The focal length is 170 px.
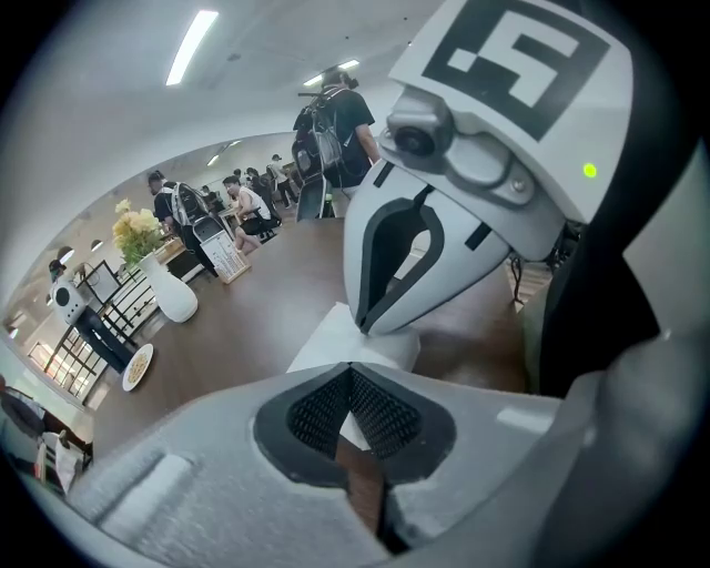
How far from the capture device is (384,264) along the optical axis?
126 mm

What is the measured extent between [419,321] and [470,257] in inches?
6.62

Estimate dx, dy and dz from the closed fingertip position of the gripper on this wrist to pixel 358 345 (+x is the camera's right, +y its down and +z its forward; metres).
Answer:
(-0.002, -0.002, 0.019)

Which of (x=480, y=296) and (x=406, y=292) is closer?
(x=406, y=292)

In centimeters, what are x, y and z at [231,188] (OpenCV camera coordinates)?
(-174.7, -137.5, 194.2)

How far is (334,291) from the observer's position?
329 mm

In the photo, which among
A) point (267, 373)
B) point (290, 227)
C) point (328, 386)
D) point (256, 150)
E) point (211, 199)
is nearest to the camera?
point (328, 386)

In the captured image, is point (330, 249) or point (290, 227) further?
point (290, 227)

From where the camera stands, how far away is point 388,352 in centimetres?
11.3

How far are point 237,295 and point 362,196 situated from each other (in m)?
0.425

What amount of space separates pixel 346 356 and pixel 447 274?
0.090 meters

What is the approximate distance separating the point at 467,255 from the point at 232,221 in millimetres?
4306

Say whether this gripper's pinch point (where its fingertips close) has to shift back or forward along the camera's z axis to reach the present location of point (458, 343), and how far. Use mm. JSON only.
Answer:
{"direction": "forward", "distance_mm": 84}

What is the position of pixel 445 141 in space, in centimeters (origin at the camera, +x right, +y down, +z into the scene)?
(4.9, -7.3, 6.5)

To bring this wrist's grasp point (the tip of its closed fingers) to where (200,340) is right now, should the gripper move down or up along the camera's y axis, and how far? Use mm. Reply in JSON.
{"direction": "down", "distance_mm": 76}

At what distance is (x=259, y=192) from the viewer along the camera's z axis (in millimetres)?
2315

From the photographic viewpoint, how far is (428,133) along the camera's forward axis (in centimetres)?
6.3

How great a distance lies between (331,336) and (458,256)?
0.367 ft

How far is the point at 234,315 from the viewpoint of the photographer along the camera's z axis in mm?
329

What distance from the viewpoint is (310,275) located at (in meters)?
0.392

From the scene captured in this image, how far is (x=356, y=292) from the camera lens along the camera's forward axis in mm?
125

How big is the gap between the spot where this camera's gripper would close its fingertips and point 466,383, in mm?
147

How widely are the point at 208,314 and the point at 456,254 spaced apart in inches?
20.40

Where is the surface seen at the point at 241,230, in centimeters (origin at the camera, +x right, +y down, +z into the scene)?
(-162.4, -77.0, 216.1)

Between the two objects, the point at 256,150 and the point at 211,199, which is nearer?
the point at 211,199

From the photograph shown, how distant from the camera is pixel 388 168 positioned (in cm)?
10.0

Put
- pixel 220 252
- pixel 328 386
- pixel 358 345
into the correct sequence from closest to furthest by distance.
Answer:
1. pixel 328 386
2. pixel 358 345
3. pixel 220 252
